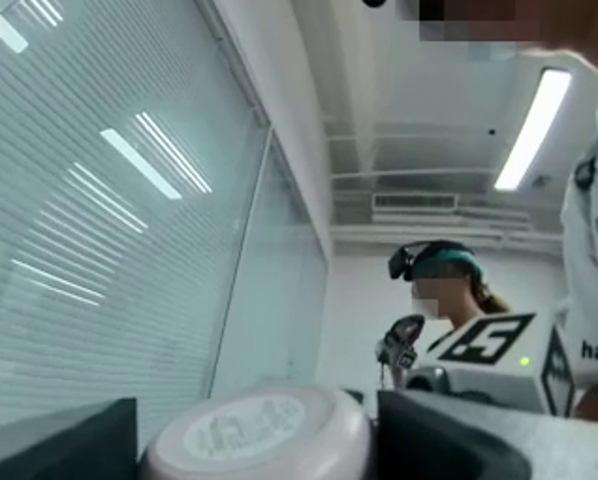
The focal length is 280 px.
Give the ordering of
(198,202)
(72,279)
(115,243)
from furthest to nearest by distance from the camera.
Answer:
(198,202)
(115,243)
(72,279)

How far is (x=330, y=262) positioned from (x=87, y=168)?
3.154 m

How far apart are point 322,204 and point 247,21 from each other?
1.907 m

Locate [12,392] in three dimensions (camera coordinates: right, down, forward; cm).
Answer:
(-50.4, 27.1, 30.8)

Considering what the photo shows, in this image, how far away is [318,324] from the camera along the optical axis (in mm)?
2936

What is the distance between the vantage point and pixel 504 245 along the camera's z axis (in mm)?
3025

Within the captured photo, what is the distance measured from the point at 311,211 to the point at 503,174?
66.15 inches

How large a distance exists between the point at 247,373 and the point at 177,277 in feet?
2.381

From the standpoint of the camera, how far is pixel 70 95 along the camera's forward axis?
443mm

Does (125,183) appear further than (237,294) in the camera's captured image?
No

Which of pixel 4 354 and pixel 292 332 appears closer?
pixel 4 354

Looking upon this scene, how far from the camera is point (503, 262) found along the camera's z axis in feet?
10.512

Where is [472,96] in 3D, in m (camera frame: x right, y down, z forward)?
(1.565, -1.264, 2.272)

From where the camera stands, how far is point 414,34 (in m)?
1.916

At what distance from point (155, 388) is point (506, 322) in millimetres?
842

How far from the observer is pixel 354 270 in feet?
11.558

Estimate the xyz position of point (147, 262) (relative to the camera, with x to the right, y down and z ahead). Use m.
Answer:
(-0.401, 0.057, 0.683)

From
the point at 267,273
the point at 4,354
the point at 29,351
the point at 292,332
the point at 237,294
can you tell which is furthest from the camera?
the point at 292,332

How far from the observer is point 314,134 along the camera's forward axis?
8.291ft

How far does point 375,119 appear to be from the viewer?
8.749ft

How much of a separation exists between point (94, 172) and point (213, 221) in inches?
19.96

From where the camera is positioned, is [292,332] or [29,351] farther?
[292,332]

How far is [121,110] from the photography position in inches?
22.99
